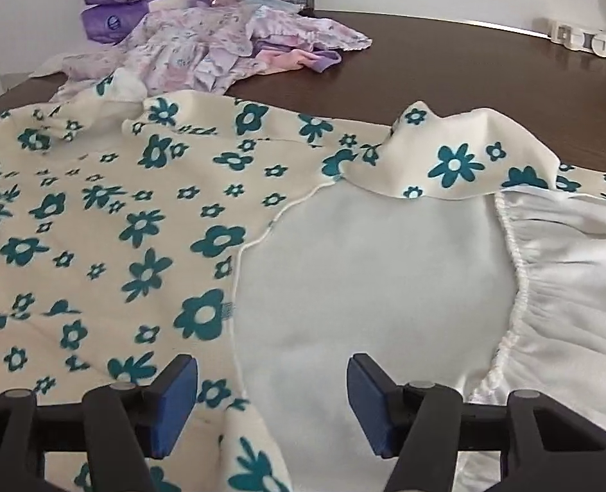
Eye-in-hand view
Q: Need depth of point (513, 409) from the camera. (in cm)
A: 8.2 cm
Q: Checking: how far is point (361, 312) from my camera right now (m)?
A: 0.227 m
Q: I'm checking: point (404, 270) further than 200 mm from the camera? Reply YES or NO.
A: YES
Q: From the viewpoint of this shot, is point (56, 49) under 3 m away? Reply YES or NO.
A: YES
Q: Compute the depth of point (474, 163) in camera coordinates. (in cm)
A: 28.0 cm
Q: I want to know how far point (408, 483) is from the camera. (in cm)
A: 6.1 cm
